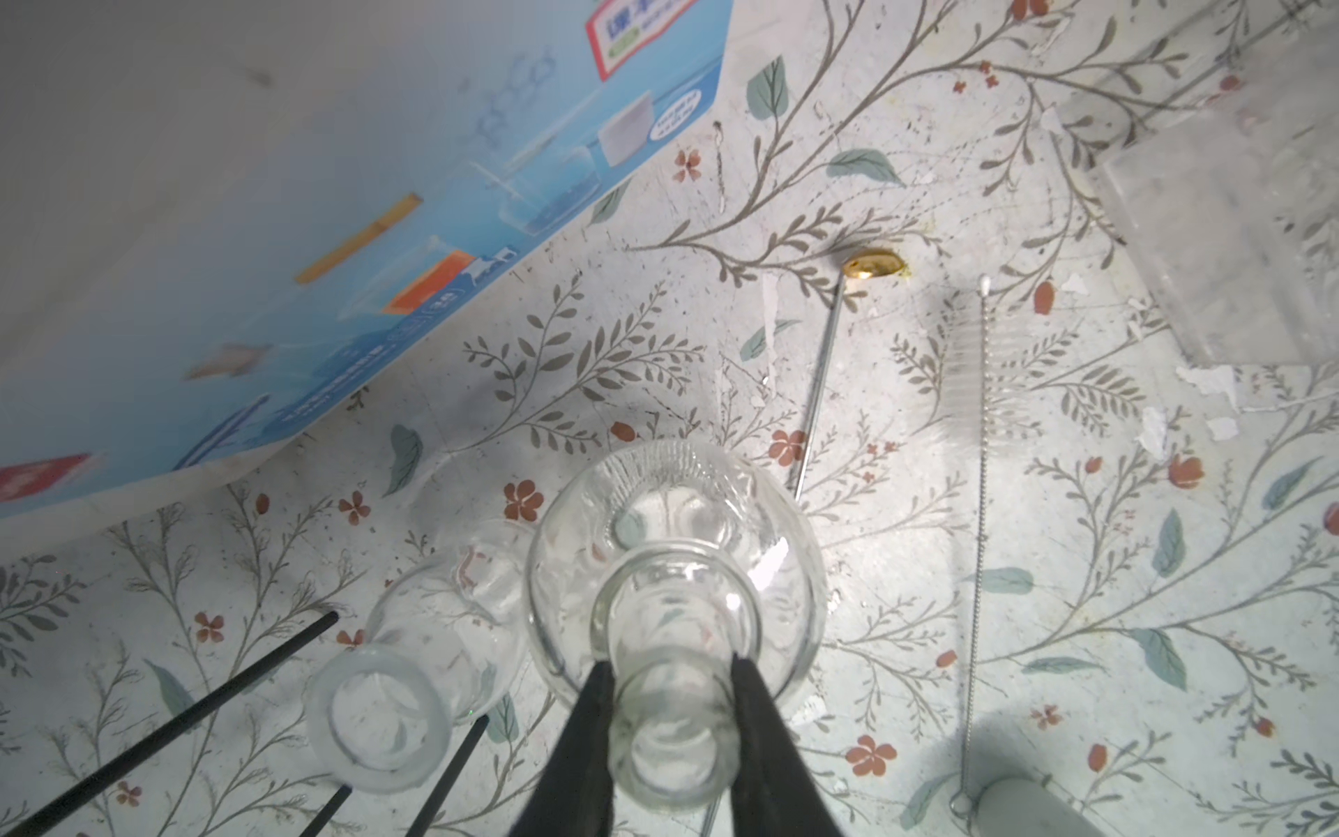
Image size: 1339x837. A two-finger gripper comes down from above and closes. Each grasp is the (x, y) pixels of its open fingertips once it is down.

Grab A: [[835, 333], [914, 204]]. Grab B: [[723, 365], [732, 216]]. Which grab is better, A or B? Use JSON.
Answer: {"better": "A", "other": "misses"}

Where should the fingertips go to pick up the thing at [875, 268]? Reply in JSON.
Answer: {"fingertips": [[865, 307], [873, 223]]}

